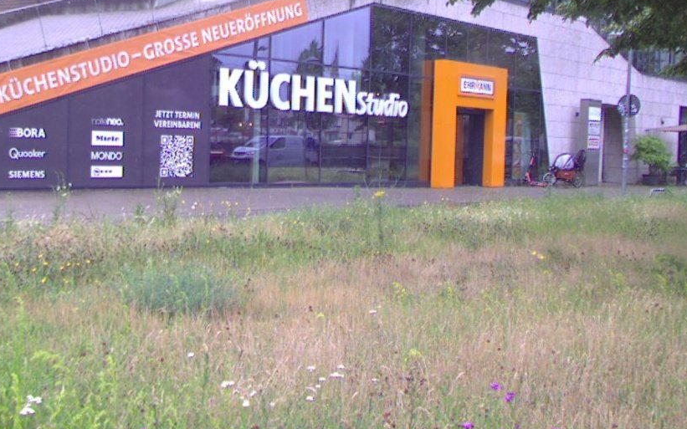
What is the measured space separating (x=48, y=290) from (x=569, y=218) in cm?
1034

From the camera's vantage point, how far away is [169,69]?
775 inches

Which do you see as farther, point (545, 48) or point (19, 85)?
point (545, 48)

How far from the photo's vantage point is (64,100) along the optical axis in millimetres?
17696

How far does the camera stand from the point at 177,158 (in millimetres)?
20092

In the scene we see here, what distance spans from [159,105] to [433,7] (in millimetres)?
11121

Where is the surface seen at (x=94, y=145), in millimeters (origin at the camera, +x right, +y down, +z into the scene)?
(-5697, -1493, 18369)

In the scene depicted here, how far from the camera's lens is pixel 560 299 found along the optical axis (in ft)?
22.8

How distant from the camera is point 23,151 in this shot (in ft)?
56.1

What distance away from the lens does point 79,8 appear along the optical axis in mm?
22653

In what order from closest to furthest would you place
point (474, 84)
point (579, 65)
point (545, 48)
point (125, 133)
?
1. point (125, 133)
2. point (474, 84)
3. point (545, 48)
4. point (579, 65)

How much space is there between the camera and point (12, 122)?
16874mm

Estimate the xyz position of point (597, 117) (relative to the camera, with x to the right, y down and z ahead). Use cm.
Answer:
(990, -377, 3503)

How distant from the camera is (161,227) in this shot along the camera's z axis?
9775 mm

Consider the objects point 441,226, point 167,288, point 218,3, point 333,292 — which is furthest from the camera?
point 218,3

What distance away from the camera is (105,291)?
6251 mm

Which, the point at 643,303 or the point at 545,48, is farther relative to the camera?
the point at 545,48

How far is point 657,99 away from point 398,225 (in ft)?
108

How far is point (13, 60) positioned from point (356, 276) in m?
11.9

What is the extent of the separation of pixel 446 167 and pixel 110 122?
1252cm

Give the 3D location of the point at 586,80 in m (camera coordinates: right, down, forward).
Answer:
(9.68, -5.30, 35.71)

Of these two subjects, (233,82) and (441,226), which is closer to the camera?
(441,226)

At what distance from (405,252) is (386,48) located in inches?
1574
